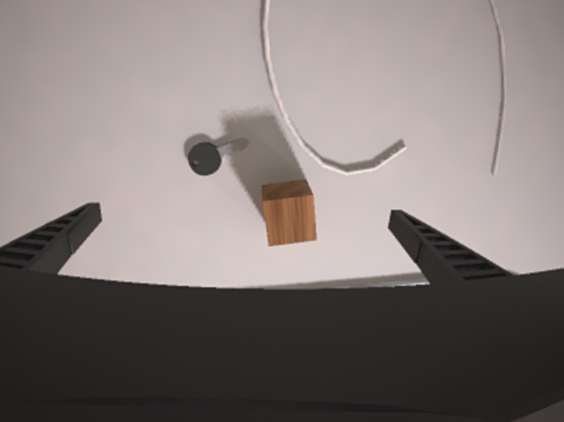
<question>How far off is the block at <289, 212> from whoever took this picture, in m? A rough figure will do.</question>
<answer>About 0.20 m</answer>
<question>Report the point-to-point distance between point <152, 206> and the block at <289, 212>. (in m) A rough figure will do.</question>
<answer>About 0.09 m</answer>
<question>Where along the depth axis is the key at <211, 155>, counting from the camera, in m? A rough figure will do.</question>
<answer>About 0.21 m</answer>
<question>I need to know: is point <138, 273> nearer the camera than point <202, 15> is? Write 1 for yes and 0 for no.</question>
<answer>0</answer>
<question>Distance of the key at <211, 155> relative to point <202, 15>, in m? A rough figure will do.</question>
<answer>About 0.09 m</answer>
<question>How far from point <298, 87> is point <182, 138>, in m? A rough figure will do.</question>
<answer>About 0.08 m</answer>
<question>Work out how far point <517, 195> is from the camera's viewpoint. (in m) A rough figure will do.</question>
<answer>About 0.25 m</answer>
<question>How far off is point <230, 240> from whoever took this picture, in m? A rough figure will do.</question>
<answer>About 0.24 m</answer>
